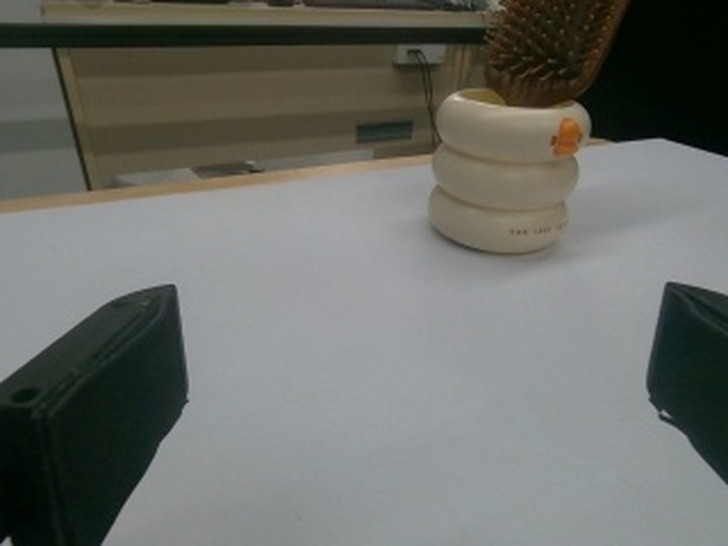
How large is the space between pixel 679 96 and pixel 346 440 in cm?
109.7

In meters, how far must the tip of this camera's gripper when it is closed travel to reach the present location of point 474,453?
0.107

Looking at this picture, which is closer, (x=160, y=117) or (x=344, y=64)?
(x=160, y=117)

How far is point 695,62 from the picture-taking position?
3.124 feet

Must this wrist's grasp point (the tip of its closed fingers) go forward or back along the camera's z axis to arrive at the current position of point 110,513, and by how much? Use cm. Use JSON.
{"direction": "back", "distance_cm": 4.6}

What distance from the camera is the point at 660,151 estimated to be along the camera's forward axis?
60.9 centimetres

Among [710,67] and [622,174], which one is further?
[710,67]

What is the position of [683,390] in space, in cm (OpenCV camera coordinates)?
(5.4, 2.0, 8.2)

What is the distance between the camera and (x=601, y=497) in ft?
0.582

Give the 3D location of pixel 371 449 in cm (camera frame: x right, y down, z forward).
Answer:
(0.3, 6.9, 19.4)

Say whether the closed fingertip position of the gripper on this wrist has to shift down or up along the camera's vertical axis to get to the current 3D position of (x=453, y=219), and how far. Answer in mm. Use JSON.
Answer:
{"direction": "up", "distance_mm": 45}

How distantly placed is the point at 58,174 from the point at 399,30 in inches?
36.80

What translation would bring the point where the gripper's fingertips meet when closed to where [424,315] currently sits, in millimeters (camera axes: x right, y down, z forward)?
(25, 16, 165)

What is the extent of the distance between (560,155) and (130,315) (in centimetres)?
28.8

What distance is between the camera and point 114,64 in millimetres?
1226

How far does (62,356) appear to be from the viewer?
6.6 centimetres

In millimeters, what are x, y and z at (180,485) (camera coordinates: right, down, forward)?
(-66, 77, 177)

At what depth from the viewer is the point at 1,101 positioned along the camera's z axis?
1.136 metres

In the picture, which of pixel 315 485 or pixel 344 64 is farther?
pixel 344 64

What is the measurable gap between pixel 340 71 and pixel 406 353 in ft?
4.589

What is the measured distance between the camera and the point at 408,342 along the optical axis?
0.838 feet

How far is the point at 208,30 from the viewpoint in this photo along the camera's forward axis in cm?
101.3

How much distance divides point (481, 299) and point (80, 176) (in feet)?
4.300

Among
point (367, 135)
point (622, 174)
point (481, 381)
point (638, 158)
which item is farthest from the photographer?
point (367, 135)

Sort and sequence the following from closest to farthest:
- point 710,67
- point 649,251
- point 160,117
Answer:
point 649,251, point 710,67, point 160,117

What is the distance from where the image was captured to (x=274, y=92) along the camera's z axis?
56.28 inches

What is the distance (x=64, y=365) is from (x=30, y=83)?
4.563 ft
